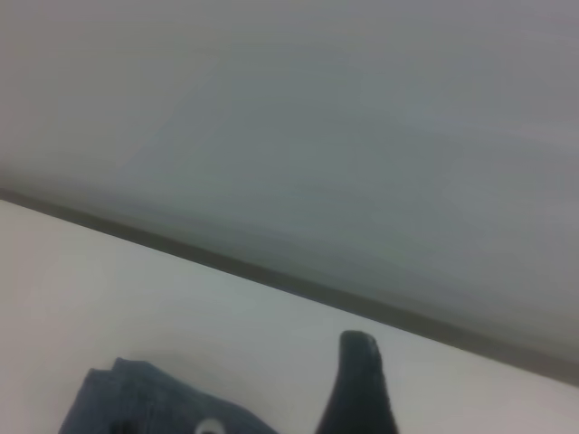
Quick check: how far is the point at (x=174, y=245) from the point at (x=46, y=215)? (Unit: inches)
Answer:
~7.9 inches.
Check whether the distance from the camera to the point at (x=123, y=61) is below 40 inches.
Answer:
Yep.
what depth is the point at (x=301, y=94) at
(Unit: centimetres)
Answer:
~51.9 centimetres.
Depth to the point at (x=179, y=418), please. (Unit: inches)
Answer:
~22.9 inches.
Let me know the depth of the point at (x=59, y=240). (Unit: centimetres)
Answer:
~83.2 centimetres.
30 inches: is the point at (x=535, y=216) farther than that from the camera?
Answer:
Nope.
